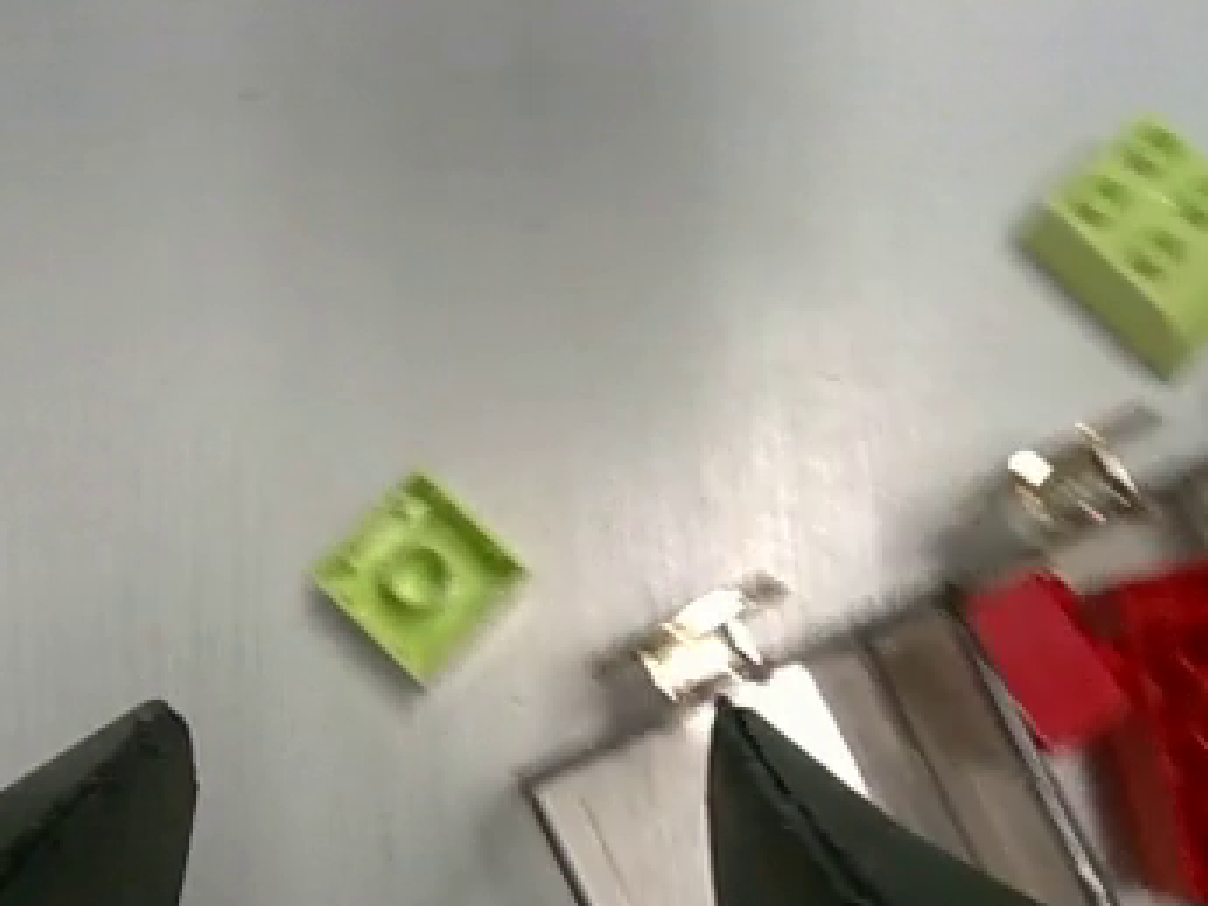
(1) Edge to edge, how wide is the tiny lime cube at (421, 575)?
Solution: 32 millimetres
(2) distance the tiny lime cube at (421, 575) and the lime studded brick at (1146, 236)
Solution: 165 millimetres
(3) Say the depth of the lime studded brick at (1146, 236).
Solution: 281 millimetres
